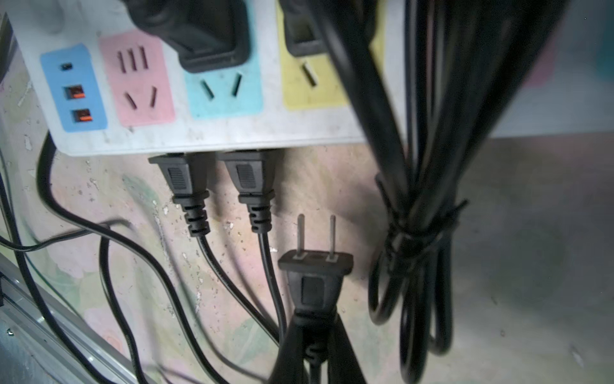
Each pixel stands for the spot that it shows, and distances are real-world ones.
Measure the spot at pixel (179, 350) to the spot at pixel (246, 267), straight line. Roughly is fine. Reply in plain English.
About 11 cm, straight-line.
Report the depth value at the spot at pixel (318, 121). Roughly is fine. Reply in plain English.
Depth: 8 cm.
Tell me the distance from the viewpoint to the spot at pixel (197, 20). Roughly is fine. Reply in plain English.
Somewhere near 6 cm.
